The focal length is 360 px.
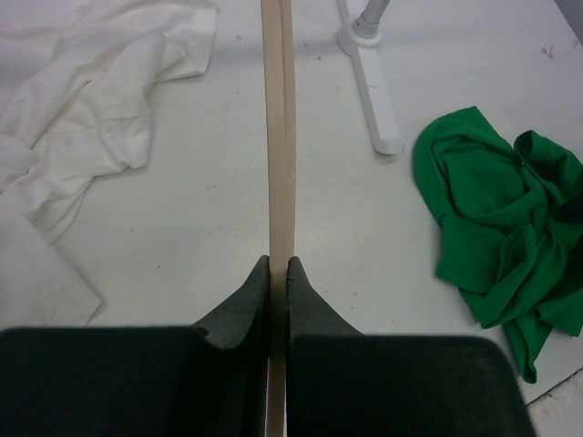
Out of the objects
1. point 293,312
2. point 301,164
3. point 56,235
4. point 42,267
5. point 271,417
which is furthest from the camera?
point 301,164

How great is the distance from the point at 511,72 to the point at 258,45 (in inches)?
16.40

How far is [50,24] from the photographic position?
1.256 feet

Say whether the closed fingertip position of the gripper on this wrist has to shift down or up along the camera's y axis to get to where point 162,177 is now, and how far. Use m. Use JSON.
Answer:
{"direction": "up", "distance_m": 0.071}

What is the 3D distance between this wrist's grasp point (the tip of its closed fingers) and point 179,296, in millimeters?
228

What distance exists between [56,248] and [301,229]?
9.42 inches

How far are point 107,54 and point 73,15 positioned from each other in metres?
0.09

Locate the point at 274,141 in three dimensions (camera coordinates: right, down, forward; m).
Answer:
(-0.008, -0.028, 0.127)

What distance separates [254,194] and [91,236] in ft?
0.55

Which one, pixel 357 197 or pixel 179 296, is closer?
pixel 179 296

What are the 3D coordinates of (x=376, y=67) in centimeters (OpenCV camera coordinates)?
(10.6, -20.6, 47.4)

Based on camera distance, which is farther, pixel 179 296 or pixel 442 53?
pixel 442 53

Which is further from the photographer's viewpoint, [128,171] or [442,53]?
[442,53]

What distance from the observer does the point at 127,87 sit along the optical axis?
13.70 inches

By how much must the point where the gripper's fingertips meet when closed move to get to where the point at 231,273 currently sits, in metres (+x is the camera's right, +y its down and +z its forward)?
(-0.059, 0.029, 0.216)

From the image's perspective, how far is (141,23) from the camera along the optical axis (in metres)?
0.40

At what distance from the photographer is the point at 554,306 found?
39.4cm

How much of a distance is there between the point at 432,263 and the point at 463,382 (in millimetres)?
424

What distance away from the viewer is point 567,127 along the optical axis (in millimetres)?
569

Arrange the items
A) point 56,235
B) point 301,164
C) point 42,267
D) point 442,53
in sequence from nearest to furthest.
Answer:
point 42,267 → point 56,235 → point 301,164 → point 442,53

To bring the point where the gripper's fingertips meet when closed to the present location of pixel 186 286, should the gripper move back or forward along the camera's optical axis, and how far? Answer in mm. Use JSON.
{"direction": "forward", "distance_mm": 201}

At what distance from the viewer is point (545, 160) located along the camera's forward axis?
17.36 inches

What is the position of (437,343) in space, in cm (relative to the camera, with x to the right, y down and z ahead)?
(1.4, 1.2, 3.5)

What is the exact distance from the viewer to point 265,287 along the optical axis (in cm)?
11.4

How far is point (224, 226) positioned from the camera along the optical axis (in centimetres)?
37.6

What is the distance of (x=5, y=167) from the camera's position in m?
0.30

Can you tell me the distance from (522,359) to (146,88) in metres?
0.51
